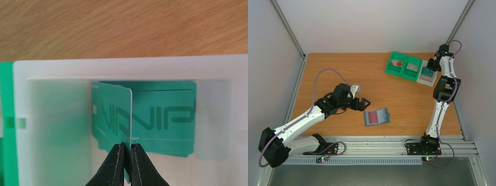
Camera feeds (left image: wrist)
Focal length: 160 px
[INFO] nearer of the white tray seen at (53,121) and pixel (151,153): white tray seen at (53,121)
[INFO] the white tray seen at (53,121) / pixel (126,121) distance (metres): 0.05
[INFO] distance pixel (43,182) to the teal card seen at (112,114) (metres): 0.06
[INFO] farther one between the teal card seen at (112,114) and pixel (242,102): teal card seen at (112,114)
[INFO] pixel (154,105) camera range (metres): 0.14
